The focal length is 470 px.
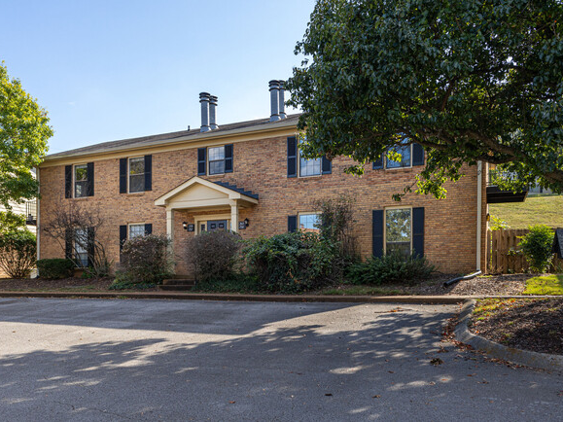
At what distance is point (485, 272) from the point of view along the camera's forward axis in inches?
549

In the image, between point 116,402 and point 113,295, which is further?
point 113,295

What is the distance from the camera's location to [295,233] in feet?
45.3

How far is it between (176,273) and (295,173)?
558cm

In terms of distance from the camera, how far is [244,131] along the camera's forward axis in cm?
1712

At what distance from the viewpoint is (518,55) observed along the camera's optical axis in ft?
24.0

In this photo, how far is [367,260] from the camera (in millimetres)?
13979

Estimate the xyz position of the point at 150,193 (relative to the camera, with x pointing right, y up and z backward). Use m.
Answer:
(-5.29, 0.73, -18.73)

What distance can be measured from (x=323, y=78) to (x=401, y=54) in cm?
128

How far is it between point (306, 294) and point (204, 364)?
6703mm

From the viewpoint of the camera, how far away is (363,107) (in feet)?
25.7

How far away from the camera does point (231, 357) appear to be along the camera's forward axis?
6.11 metres

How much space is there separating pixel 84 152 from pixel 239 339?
16.0 meters

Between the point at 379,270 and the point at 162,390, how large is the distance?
926 cm

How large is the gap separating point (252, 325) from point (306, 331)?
119 centimetres

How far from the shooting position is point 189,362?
19.3 feet

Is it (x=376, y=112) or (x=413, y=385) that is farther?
(x=376, y=112)

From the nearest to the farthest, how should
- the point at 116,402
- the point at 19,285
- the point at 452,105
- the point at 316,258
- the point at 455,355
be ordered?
the point at 116,402 → the point at 455,355 → the point at 452,105 → the point at 316,258 → the point at 19,285

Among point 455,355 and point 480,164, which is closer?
point 455,355

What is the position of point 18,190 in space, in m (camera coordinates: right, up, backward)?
(-10.28, 0.82, -18.12)

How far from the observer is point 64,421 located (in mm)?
3913

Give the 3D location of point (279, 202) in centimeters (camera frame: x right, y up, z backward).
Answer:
(-7, 29, -1663)

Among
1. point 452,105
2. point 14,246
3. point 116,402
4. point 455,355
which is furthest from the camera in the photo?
point 14,246
